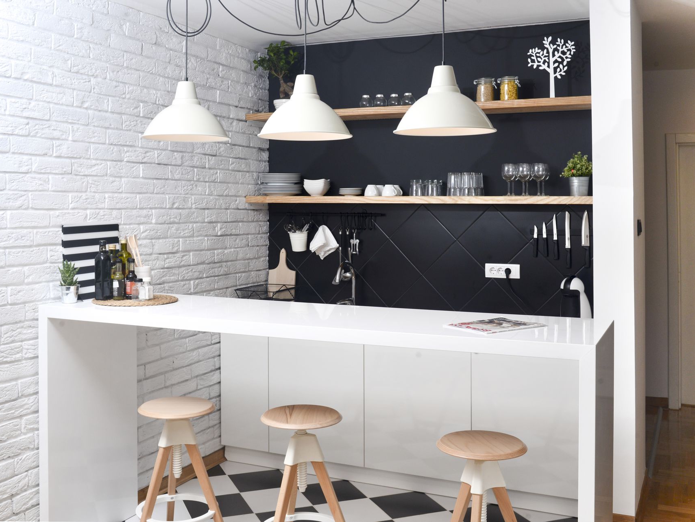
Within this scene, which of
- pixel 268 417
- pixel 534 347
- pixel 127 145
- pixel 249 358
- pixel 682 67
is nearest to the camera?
pixel 534 347

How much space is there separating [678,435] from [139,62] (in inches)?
162

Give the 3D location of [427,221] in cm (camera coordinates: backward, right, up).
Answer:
(-407, 49, 24)

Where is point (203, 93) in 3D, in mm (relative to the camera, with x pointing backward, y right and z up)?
(-3801, -816, 946)

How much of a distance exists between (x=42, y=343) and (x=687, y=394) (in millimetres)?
4625

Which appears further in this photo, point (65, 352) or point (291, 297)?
point (291, 297)

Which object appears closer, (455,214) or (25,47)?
(25,47)

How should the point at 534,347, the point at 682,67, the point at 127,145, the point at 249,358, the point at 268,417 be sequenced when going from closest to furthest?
the point at 534,347, the point at 268,417, the point at 127,145, the point at 249,358, the point at 682,67

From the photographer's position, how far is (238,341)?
3.94m

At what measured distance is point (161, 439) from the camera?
2.77 metres

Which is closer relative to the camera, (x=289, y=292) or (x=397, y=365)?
(x=397, y=365)

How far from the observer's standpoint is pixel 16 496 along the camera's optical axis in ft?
9.18

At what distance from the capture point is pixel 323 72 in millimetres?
4240

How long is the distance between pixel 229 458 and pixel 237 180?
1.70 metres

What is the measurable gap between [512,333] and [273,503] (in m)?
1.89

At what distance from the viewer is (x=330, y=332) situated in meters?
2.27

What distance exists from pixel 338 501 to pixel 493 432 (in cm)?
143

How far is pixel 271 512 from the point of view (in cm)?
337

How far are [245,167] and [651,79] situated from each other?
3.14 metres

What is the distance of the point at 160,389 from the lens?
357cm

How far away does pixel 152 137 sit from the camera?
2580 millimetres

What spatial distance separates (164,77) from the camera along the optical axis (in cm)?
354

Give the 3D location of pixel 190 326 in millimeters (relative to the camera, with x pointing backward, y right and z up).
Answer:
(-2500, -583, -244)
